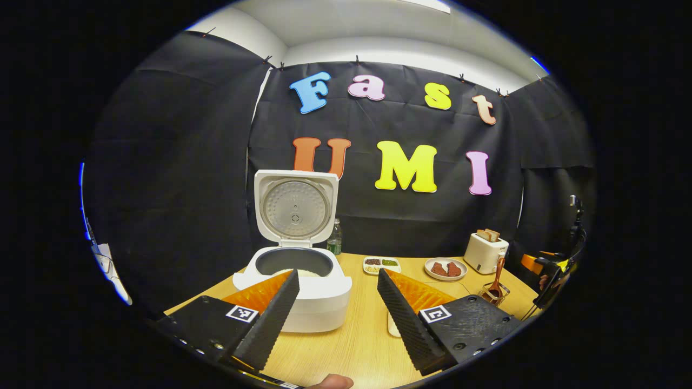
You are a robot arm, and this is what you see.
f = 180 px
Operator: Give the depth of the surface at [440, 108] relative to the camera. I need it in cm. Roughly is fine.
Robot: 75 centimetres
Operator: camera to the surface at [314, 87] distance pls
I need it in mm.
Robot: 821 millimetres
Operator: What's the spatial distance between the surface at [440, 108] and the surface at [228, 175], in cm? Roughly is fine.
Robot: 121 centimetres
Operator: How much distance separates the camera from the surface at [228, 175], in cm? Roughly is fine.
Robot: 71 centimetres
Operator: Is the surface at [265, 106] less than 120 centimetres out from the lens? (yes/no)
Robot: Yes
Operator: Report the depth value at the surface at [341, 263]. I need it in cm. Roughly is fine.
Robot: 66 centimetres
